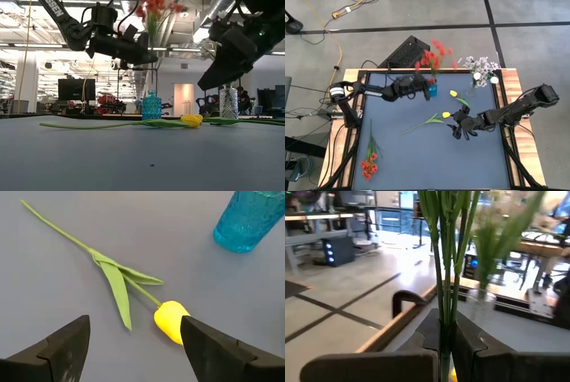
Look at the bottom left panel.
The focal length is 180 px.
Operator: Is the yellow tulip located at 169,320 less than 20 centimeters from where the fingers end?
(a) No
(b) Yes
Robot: (b) Yes
